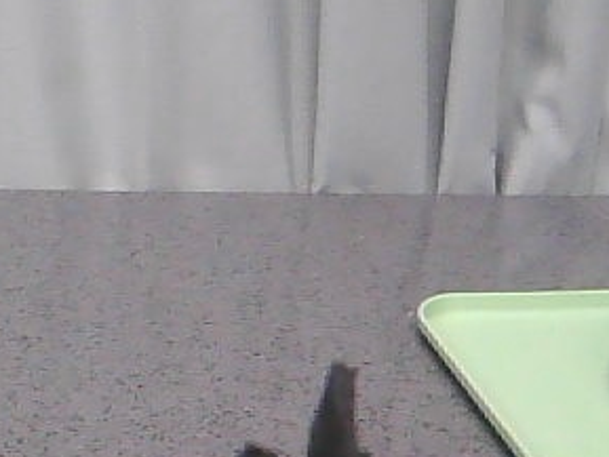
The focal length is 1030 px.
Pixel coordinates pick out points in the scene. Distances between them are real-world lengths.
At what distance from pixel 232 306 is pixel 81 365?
4.56 inches

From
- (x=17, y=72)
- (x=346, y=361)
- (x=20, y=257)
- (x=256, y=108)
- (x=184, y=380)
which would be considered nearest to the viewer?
(x=184, y=380)

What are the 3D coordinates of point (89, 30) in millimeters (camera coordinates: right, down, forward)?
(-155, -142, 760)

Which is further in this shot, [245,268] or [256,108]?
[256,108]

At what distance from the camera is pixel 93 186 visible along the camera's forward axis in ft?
2.630

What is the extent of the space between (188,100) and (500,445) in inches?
15.93

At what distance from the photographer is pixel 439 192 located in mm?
868

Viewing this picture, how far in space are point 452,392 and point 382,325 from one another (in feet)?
0.276

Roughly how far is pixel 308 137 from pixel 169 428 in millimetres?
387

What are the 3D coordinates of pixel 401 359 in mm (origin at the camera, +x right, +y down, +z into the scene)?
(54, 73, 574)

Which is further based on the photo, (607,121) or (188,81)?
(607,121)

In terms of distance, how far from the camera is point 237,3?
77.7cm

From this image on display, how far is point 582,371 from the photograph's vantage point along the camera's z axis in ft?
1.870

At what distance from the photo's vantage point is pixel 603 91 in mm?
882

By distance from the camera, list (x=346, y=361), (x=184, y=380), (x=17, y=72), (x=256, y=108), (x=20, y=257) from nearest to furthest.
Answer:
(x=184, y=380) → (x=346, y=361) → (x=20, y=257) → (x=17, y=72) → (x=256, y=108)

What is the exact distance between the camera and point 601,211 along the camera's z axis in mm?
858

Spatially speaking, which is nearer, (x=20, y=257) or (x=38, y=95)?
(x=20, y=257)

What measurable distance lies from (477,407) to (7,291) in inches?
11.19

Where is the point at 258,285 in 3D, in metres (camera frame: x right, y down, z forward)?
(-0.030, 0.036, 0.656)

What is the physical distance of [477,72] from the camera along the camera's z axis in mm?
835

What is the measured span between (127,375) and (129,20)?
327 millimetres

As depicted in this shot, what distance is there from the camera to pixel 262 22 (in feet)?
2.578

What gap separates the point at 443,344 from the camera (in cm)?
56.8
